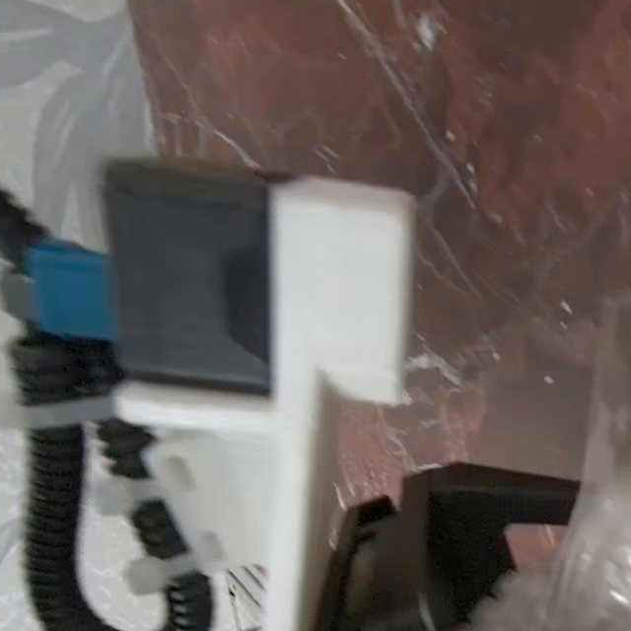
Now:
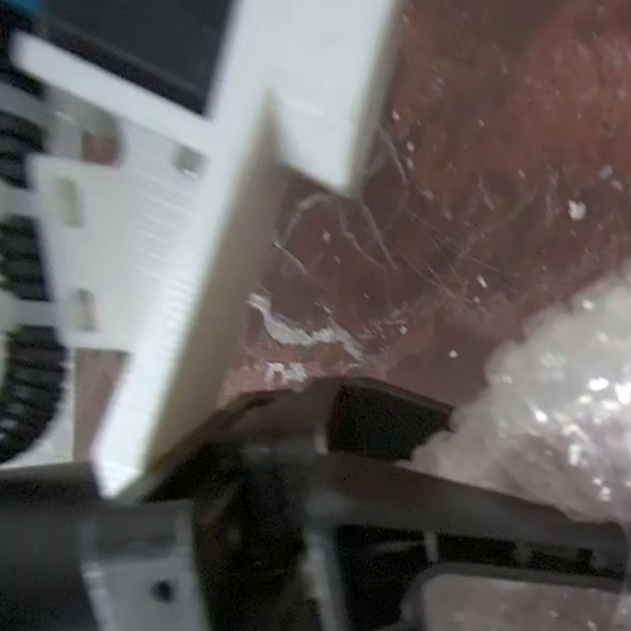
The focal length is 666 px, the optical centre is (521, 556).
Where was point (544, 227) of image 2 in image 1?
[622, 248]
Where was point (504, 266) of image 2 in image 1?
[586, 290]
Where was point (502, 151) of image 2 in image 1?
[565, 168]
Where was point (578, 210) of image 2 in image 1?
out of view
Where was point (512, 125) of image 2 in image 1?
[571, 140]
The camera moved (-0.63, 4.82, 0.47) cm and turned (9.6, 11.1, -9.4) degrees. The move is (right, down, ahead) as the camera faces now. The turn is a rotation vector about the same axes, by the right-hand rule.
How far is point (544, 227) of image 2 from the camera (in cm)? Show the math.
Same point in image 1: (622, 248)
Lens distortion: small, but non-square pixels can throw off triangulation
Depth ≈ 21.0 cm
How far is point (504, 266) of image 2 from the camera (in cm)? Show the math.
Same point in image 1: (586, 290)
Lens distortion: small, but non-square pixels can throw off triangulation
Depth ≈ 22.3 cm
